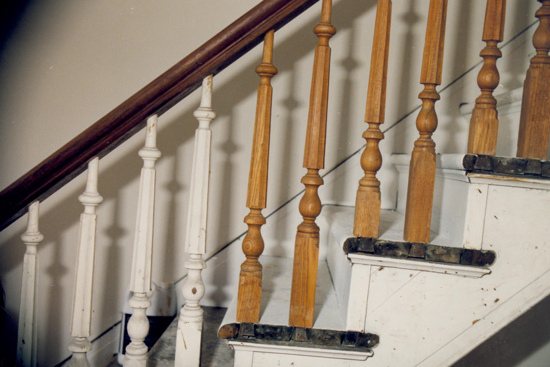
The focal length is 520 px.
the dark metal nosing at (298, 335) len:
36 cm
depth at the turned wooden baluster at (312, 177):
113 cm
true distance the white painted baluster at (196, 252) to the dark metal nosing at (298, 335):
29 cm
